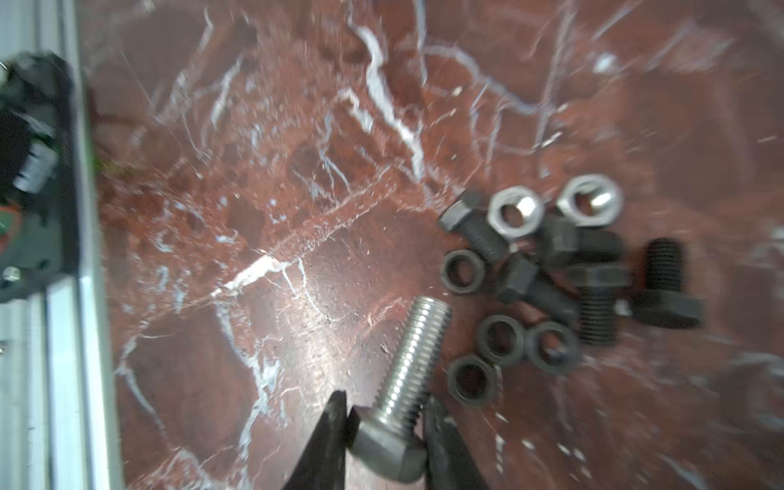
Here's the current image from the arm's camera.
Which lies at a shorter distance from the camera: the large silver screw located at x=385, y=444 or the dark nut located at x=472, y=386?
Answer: large silver screw
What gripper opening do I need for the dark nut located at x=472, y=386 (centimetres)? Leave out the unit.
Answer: 2
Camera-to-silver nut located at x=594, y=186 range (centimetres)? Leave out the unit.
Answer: 13
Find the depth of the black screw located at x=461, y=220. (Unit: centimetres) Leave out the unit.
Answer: 13
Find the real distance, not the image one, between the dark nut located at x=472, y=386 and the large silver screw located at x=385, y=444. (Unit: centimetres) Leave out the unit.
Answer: 8
